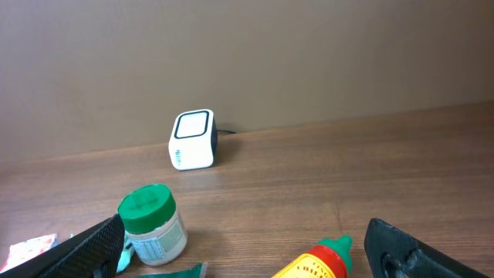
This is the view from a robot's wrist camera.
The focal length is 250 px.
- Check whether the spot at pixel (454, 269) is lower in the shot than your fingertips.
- Yes.
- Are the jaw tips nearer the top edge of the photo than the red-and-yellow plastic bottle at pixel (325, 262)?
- Yes.
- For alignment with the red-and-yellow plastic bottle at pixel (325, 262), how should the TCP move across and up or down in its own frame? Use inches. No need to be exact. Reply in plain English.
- To center the red-and-yellow plastic bottle at pixel (325, 262) on the tool axis, the gripper moves 3 in right and 5 in down.
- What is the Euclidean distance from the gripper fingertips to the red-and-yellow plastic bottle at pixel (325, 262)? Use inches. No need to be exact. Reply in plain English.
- Measured at the fingertips, my distance to the red-and-yellow plastic bottle at pixel (325, 262) is 7 in.
